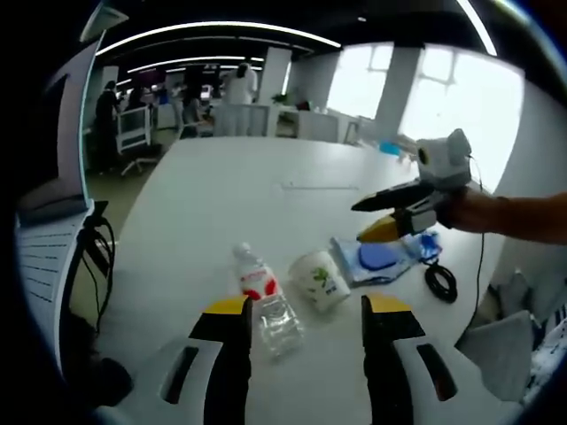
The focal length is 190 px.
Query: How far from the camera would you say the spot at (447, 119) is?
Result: 1674 millimetres
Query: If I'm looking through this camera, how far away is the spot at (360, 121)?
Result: 1788 millimetres
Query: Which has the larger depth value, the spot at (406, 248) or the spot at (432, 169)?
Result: the spot at (406, 248)
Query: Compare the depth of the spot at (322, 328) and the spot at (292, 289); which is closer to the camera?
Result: the spot at (322, 328)
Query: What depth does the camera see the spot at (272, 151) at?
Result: 804 millimetres
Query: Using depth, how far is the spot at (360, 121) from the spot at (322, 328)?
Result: 2062 millimetres
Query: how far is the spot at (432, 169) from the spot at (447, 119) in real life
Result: 2654 millimetres
